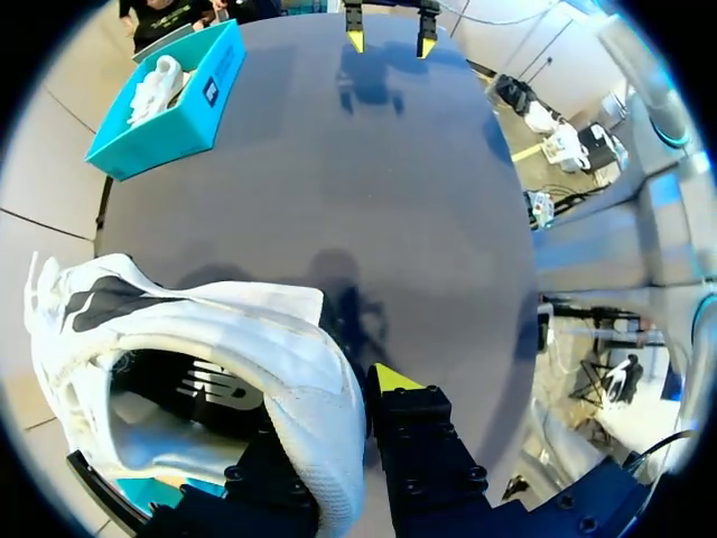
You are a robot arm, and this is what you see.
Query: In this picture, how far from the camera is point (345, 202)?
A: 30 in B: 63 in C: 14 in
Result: C
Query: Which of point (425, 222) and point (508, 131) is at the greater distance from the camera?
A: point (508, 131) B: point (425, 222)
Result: A
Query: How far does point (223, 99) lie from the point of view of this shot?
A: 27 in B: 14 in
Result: B
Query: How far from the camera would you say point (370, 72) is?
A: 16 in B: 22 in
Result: A
